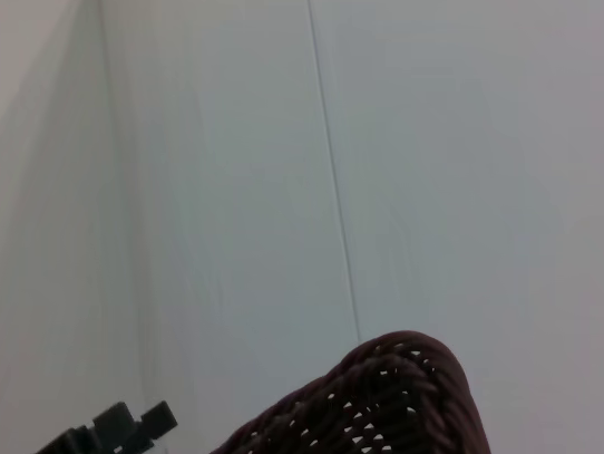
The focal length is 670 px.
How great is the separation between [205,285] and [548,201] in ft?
2.04

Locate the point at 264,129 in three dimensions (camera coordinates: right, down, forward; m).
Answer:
(-0.045, -0.118, 0.817)

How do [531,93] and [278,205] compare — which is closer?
[531,93]

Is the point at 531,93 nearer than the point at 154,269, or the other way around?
the point at 531,93

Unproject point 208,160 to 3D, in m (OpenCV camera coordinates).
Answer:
(-0.133, -0.096, 0.963)

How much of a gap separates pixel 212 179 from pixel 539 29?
57.1 centimetres

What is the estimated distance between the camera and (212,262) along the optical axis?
97.4 centimetres

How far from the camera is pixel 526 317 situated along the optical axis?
1.641 feet

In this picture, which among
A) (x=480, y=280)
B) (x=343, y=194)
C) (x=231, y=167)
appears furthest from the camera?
(x=231, y=167)

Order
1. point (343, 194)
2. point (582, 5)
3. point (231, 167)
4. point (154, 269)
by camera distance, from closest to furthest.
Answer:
1. point (582, 5)
2. point (343, 194)
3. point (231, 167)
4. point (154, 269)

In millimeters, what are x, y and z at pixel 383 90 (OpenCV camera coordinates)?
(76, -126, 620)

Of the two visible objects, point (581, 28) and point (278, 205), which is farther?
point (278, 205)

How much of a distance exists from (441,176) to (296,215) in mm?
240

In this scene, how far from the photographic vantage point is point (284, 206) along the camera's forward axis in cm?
79.0

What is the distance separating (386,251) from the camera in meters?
0.63

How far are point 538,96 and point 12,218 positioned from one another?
0.97m

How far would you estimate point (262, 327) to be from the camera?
2.806 feet

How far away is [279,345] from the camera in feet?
2.69

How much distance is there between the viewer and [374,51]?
62.7 cm

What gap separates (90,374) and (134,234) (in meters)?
0.26

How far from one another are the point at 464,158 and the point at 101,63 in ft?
3.16

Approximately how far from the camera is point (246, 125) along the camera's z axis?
856 mm

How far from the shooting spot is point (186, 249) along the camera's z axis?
1053 mm
